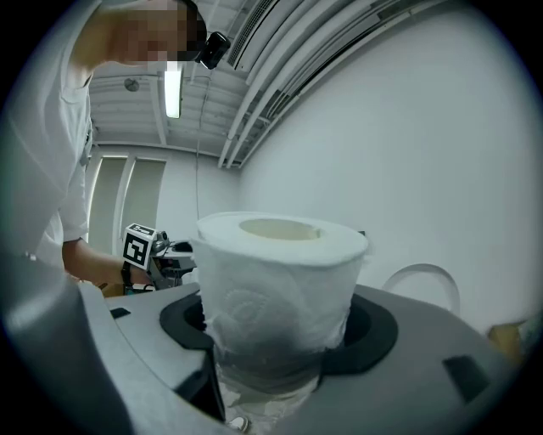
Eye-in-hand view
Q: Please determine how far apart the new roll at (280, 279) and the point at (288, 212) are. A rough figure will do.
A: 1.2 meters
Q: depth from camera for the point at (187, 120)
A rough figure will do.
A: 1.7 meters
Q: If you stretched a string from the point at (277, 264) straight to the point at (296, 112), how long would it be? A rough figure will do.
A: 1.7 meters
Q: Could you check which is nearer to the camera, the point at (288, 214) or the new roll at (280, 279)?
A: the new roll at (280, 279)
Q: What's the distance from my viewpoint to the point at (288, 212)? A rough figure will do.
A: 1.3 meters
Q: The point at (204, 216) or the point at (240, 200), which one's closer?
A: the point at (204, 216)
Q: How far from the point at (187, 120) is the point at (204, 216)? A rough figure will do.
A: 1.9 meters
